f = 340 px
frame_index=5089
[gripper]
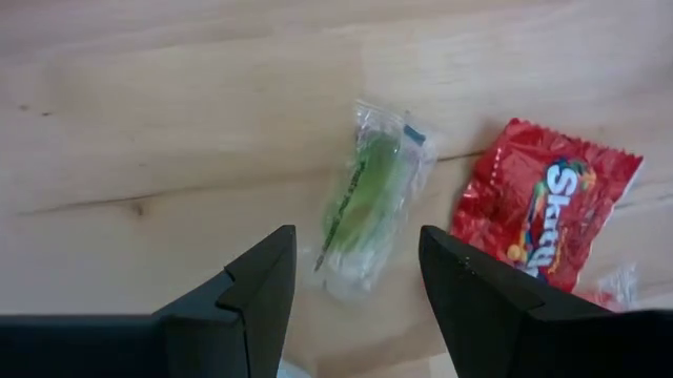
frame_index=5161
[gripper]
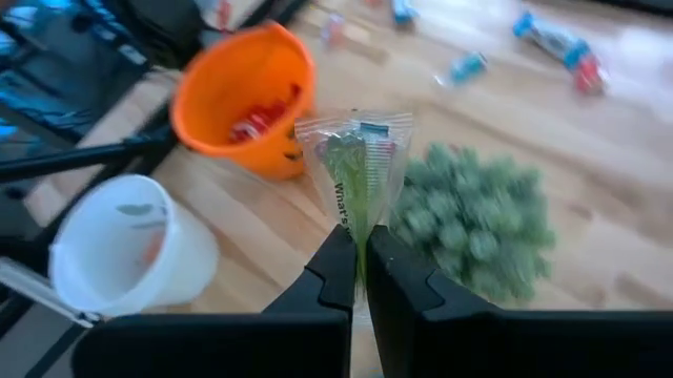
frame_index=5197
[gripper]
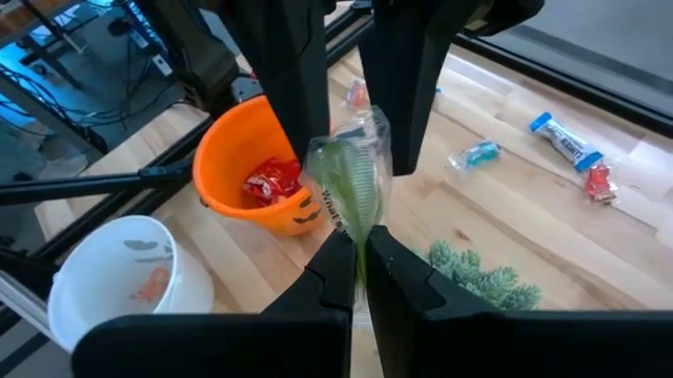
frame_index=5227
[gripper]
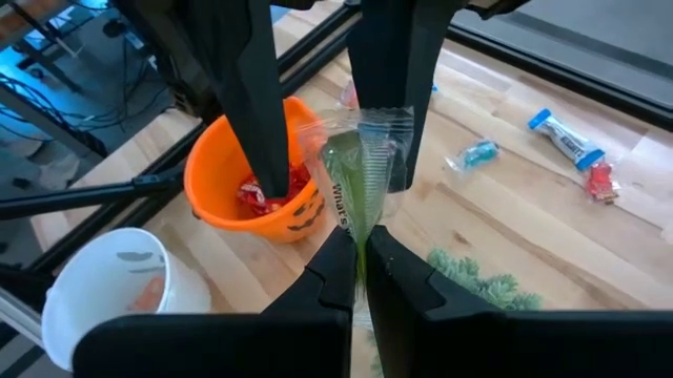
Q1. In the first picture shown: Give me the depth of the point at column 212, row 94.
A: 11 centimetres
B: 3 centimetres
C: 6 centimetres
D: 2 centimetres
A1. A

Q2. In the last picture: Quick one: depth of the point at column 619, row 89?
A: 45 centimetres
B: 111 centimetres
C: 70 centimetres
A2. A

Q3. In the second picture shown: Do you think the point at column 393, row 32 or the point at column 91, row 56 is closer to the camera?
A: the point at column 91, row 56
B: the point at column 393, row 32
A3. B

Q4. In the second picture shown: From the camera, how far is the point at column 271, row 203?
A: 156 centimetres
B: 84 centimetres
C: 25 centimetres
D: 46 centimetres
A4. D

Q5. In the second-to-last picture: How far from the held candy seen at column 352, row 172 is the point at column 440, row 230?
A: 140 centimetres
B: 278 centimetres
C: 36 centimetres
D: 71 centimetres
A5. C

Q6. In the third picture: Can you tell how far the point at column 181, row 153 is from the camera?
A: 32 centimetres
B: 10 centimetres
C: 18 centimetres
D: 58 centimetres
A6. D

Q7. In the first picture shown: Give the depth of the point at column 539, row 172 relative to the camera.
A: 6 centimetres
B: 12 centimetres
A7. B

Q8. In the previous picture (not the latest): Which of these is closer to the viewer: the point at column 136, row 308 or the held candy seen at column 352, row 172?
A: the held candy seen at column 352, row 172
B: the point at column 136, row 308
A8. A

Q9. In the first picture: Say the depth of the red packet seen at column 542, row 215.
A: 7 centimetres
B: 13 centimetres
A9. B

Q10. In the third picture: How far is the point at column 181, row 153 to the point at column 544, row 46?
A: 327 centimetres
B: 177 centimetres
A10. B

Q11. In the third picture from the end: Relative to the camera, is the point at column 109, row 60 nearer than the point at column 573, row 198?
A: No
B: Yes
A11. A

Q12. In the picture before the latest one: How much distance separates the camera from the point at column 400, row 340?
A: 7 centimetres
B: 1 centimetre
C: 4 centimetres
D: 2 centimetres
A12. A

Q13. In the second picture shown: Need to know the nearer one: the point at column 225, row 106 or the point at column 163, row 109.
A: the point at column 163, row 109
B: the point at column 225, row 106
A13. B

